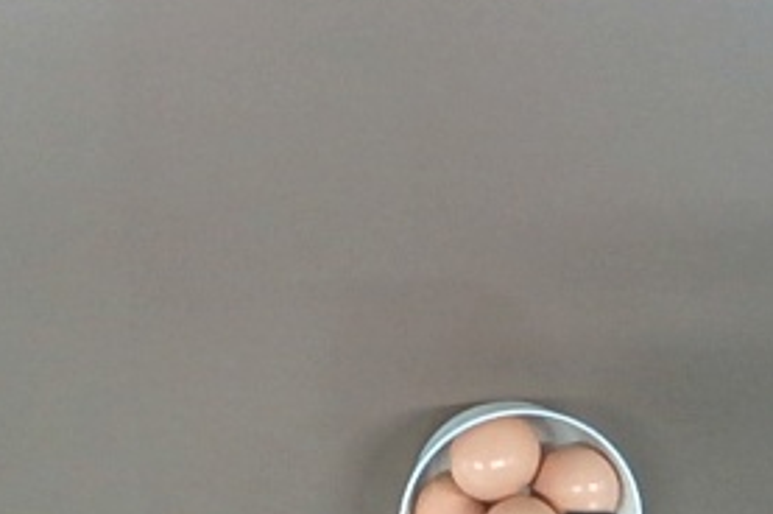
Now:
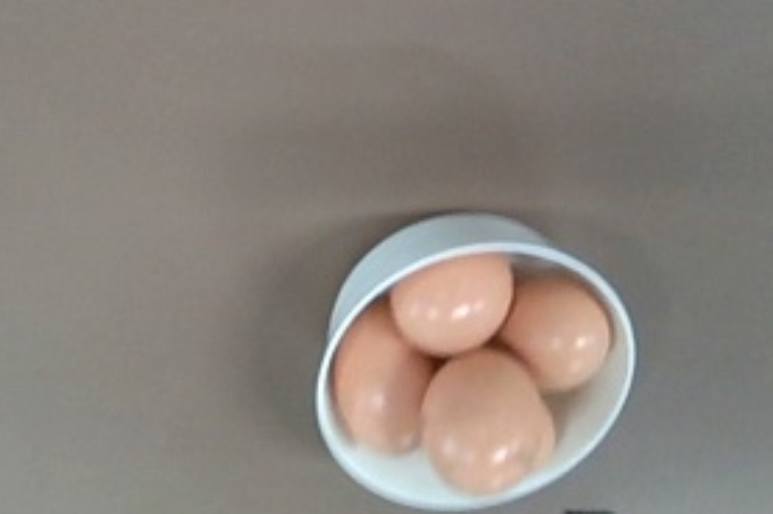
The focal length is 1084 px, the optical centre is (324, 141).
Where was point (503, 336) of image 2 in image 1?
[535, 487]
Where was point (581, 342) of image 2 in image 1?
[594, 487]
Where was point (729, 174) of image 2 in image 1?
[705, 365]
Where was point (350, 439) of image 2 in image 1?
out of view
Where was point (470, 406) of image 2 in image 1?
out of view
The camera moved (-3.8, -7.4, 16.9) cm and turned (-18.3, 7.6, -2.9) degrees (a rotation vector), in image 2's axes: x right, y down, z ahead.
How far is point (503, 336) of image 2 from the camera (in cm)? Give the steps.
Same point in image 1: (535, 487)
Lens distortion: small
Corrected for the turn = (535, 487) rotated by (18.3, -7.6, 2.9) degrees = (373, 133)
Disparity in y = 133 - 336 = -203 px
Pixels from centre = 133 - 141 = -8 px
Depth = (focal length * move down - pixels from centre * move ahead) / disparity = (1084 * (-7.4) - (-8) * 16.9) / (-203) = (-8021.6 - (-135.2)) / (-203) = -7886.4 / (-203) = 38.8 cm
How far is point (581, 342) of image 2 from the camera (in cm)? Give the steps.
Same point in image 1: (594, 487)
Lens distortion: small
Corrected for the turn = (594, 487) rotated by (18.3, -7.6, 2.9) degrees = (427, 134)
Disparity in y = 134 - 342 = -208 px
Pixels from centre = 134 - 141 = -7 px
Depth = (focal length * move down - pixels from centre * move ahead) / disparity = (1084 * (-7.4) - (-7) * 16.9) / (-208) = (-8021.6 - (-118.3)) / (-208) = -7903.3 / (-208) = 38.0 cm
